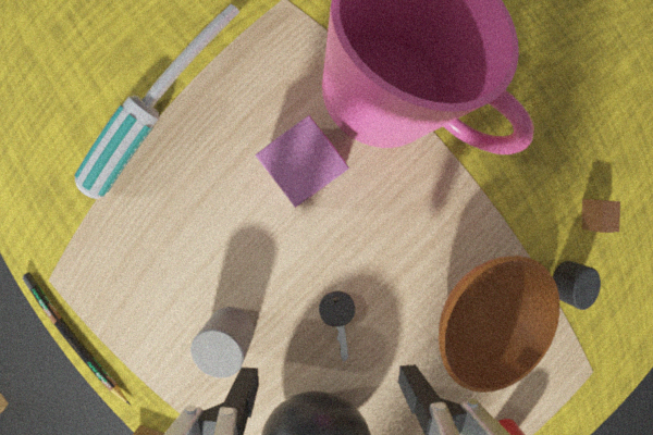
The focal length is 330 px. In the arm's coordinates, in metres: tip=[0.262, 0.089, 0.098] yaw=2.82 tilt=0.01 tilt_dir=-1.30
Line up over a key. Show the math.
Key: pixel (337, 315)
Where the gripper would land: (324, 330)
Offset right in the picture ≈ 0.008 m
Offset up in the picture ≈ 0.011 m
Picture right, in the arm's axes = (cos(yaw), sin(yaw)) = (cos(2.82), sin(2.82)) = (-0.949, 0.316)
Picture up, in the arm's axes = (-sin(yaw), cos(yaw)) = (-0.316, -0.949)
Move = offset right × picture right + offset up × picture up = 0.008 × (-0.949, 0.316) + 0.011 × (-0.316, -0.949) = (-0.011, -0.008) m
Target = tip + move = (0.262, 0.089) + (-0.011, -0.008) = (0.251, 0.081) m
Distance to move = √((-0.011)² + (-0.008)²) = 0.014 m
Already lined up (within 0.02 m)? 0.014 < 0.02, so yes
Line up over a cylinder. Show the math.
Cylinder: pixel (223, 343)
Where the gripper would land: (324, 330)
Offset right in the picture ≈ -0.058 m
Offset up in the picture ≈ 0.008 m, ignoring height (the point only appears below the landing spot because of the viewpoint)
Picture right, in the arm's axes = (cos(yaw), sin(yaw)) = (cos(2.82), sin(2.82)) = (-0.949, 0.316)
Picture up, in the arm's axes = (-sin(yaw), cos(yaw)) = (-0.316, -0.949)
Move = offset right × picture right + offset up × picture up = -0.058 × (-0.949, 0.316) + 0.008 × (-0.316, -0.949) = (0.053, -0.026) m
Target = tip + move = (0.262, 0.089) + (0.053, -0.026) = (0.315, 0.063) m
Distance to move = √(0.053² + (-0.026)²) = 0.059 m
Already lined up (within 0.02 m)? 0.059 ≥ 0.02, so no
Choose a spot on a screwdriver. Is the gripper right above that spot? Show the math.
Screwdriver: pixel (137, 120)
Where the gripper would land: (324, 330)
Offset right in the picture ≈ -0.113 m
Offset up in the picture ≈ 0.136 m
Picture right, in the arm's axes = (cos(yaw), sin(yaw)) = (cos(2.82), sin(2.82)) = (-0.949, 0.316)
Picture up, in the arm's axes = (-sin(yaw), cos(yaw)) = (-0.316, -0.949)
Move = offset right × picture right + offset up × picture up = -0.113 × (-0.949, 0.316) + 0.136 × (-0.316, -0.949) = (0.064, -0.165) m
Target = tip + move = (0.262, 0.089) + (0.064, -0.165) = (0.326, -0.076) m
Distance to move = √(0.064² + (-0.165)²) = 0.177 m
Lined up (within 0.02 m)? 0.177 ≥ 0.02, so no
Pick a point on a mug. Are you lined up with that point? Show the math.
Mug: pixel (421, 66)
Where the gripper would land: (324, 330)
Offset right in the picture ≈ 0.061 m
Offset up in the picture ≈ 0.174 m
Picture right, in the arm's axes = (cos(yaw), sin(yaw)) = (cos(2.82), sin(2.82)) = (-0.949, 0.316)
Picture up, in the arm's axes = (-sin(yaw), cos(yaw)) = (-0.316, -0.949)
Move = offset right × picture right + offset up × picture up = 0.061 × (-0.949, 0.316) + 0.174 × (-0.316, -0.949) = (-0.113, -0.146) m
Target = tip + move = (0.262, 0.089) + (-0.113, -0.146) = (0.149, -0.057) m
Distance to move = √((-0.113)² + (-0.146)²) = 0.185 m
Lined up (within 0.02 m)? 0.185 ≥ 0.02, so no
